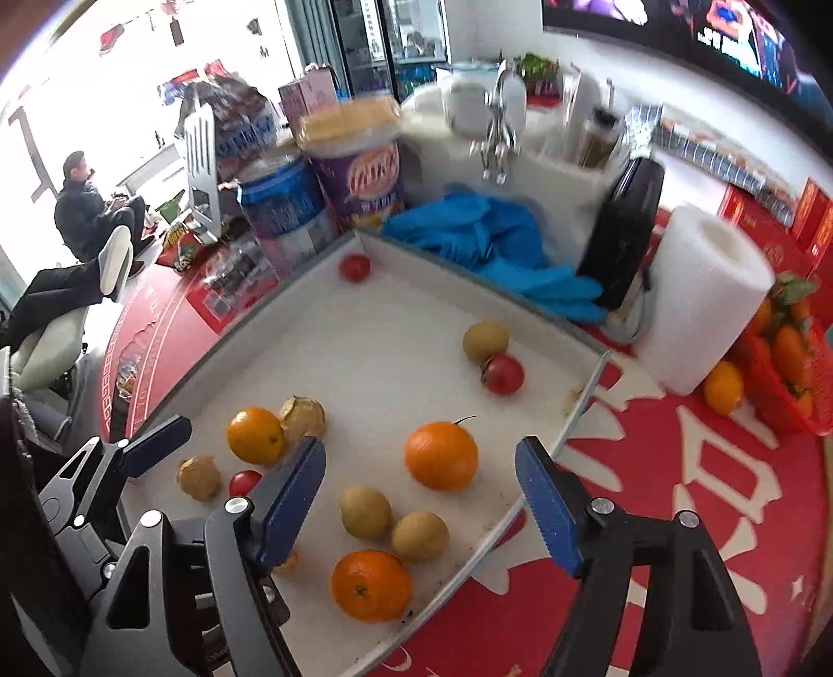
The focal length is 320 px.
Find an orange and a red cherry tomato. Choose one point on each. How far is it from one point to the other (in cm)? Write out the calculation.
Orange: at (368, 581), depth ~ 11.0 cm
Red cherry tomato: at (501, 377), depth ~ 17.1 cm
Gap across the image ~ 10.6 cm
Depth gap = 17.1 - 11.0 = 6.1 cm
Total distance = sqrt(gap across the image**2 + depth gap**2) = sqrt(10.6**2 + 6.1**2) = 12.2 cm
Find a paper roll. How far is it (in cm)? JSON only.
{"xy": [681, 335], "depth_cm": 14.3}
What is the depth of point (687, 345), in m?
0.143
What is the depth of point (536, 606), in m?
0.117
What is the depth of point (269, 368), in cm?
21.4
